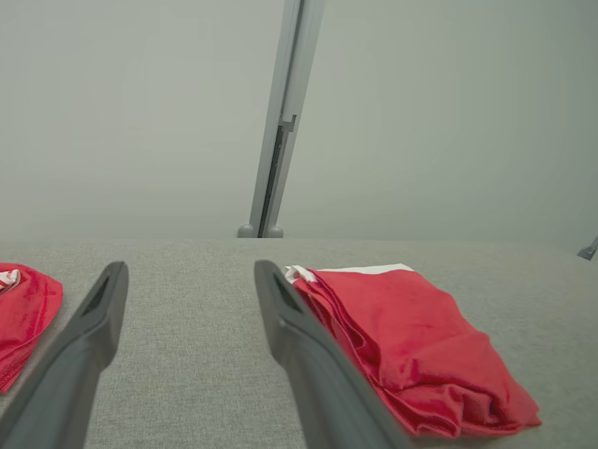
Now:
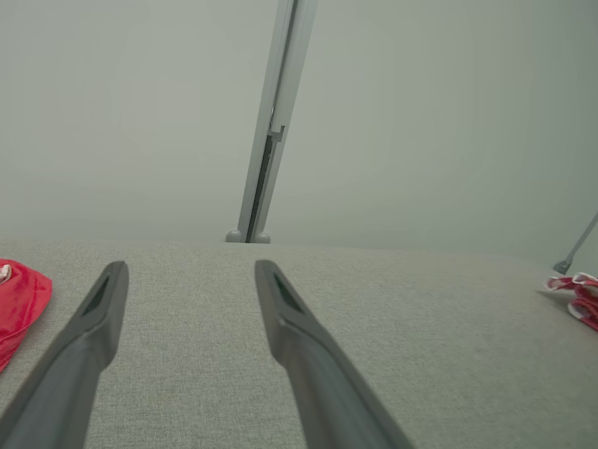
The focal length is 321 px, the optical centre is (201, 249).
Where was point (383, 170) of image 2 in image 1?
[399, 157]
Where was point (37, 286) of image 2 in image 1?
[47, 291]
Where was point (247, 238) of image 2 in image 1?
[259, 233]
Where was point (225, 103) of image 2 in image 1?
[234, 93]
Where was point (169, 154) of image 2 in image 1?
[178, 149]
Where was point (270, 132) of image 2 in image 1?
[281, 122]
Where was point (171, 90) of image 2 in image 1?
[178, 82]
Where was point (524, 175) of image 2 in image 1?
[548, 159]
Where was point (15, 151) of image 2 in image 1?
[21, 151]
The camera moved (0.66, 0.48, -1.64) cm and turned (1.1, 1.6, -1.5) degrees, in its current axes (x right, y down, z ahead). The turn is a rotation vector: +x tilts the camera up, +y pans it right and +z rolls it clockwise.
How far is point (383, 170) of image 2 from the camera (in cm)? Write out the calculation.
Match in image 1: (399, 157)
Lens distortion: small
With the camera's turn undone = (399, 157) rotated by (-1.1, -1.6, 1.5) degrees = (388, 170)
Parallax in x = 388 - 383 = 5 px, too small to triangulate
Depth by eye: about 78.2 cm
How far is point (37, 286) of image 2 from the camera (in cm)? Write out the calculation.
Match in image 1: (47, 291)
Lens distortion: small
With the camera's turn undone = (47, 291) rotated by (-1.1, -1.6, 1.5) degrees = (34, 294)
Parallax in y = 294 - 286 = 8 px, too small to triangulate
Depth by eye: about 30.8 cm
